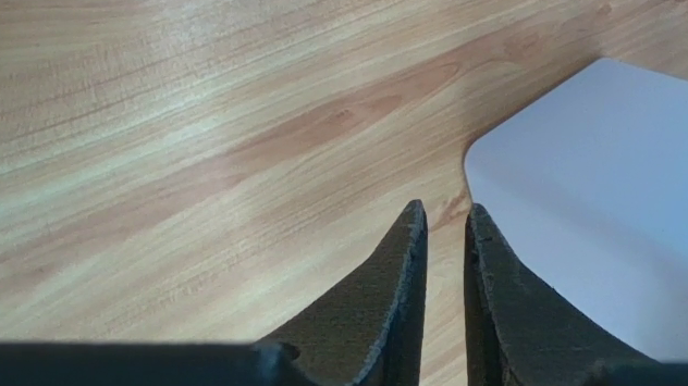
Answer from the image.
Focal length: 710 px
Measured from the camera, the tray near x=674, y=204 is 22 cm away.
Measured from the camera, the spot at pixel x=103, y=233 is 22 cm away.
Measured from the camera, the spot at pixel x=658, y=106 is 26 cm away.
